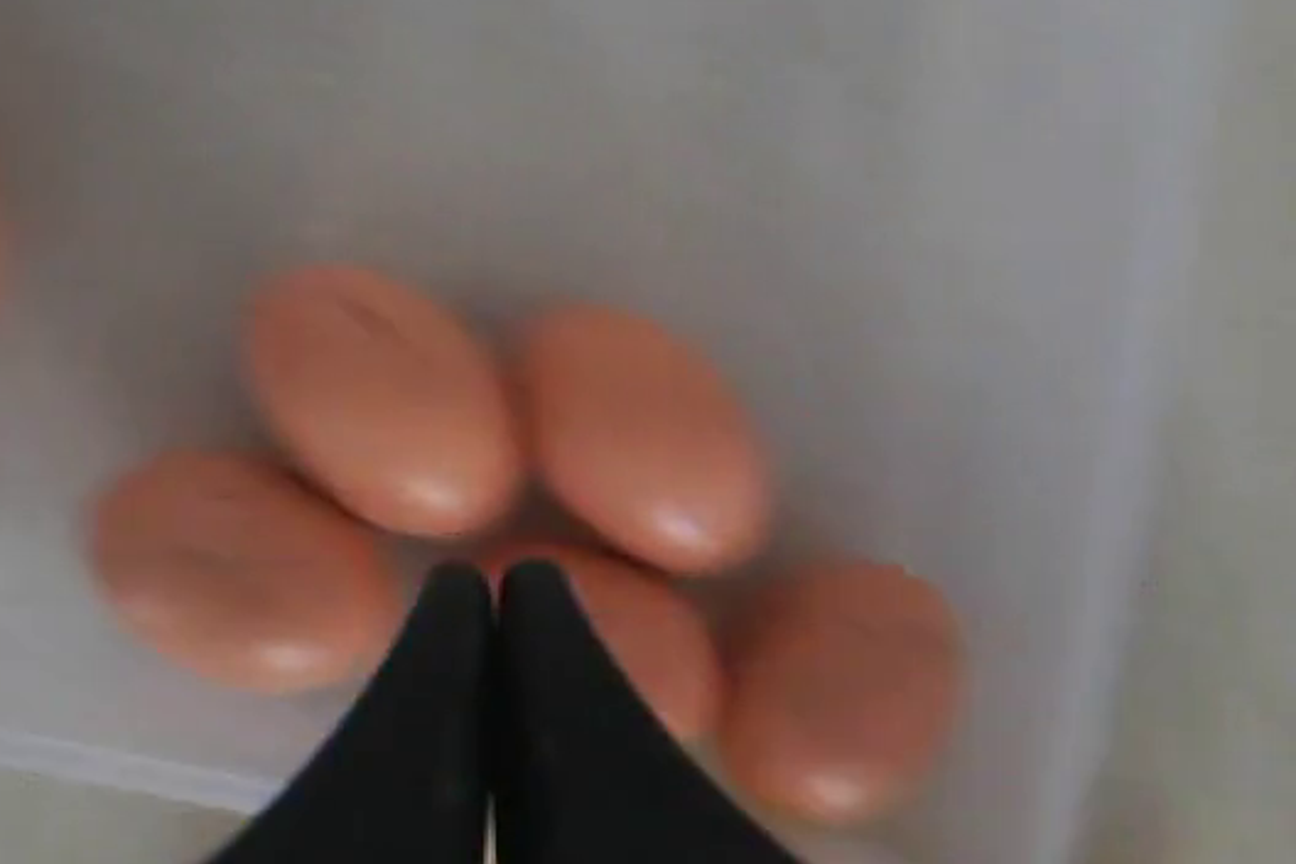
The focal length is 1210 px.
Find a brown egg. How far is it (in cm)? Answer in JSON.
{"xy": [234, 573], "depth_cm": 21.7}
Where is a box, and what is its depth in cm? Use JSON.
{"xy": [823, 77], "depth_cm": 28.4}
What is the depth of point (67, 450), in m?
0.254
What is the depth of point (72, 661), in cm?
25.6
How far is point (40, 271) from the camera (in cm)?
25.1
